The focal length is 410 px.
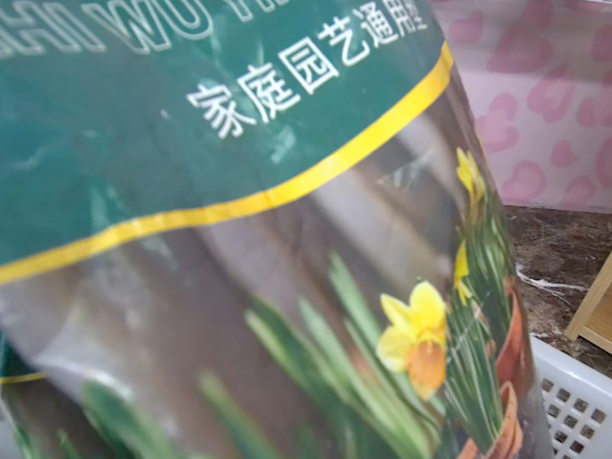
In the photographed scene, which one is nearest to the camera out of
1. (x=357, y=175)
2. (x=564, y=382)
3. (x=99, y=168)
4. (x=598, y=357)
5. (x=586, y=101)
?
(x=99, y=168)

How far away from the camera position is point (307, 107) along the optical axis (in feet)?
0.321

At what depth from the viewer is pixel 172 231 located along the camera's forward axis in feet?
0.231

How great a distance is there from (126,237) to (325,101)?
54 millimetres

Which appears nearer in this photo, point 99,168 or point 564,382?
point 99,168

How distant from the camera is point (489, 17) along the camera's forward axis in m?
0.458

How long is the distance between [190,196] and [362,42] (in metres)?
0.064

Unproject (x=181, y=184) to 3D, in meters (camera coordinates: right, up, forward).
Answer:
(-0.021, 0.007, 0.076)

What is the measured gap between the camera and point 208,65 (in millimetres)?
93

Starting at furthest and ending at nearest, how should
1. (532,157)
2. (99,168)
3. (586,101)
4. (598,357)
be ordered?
(532,157) → (586,101) → (598,357) → (99,168)

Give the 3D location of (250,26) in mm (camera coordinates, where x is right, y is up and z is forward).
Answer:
(-12, 43, 101)

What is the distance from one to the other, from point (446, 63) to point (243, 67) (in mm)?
68

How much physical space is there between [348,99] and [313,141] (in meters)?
0.016

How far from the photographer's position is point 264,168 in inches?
3.41

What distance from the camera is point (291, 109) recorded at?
0.316 feet

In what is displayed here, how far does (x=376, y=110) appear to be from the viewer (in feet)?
0.341

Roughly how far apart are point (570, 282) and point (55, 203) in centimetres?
48.6

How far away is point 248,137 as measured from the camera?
0.089m

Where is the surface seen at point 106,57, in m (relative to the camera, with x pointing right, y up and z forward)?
(-0.034, 0.028, 0.081)

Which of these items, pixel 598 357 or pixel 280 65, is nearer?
pixel 280 65

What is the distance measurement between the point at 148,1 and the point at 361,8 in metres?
0.053

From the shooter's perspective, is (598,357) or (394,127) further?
(598,357)

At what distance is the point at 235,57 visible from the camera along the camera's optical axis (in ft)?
0.318
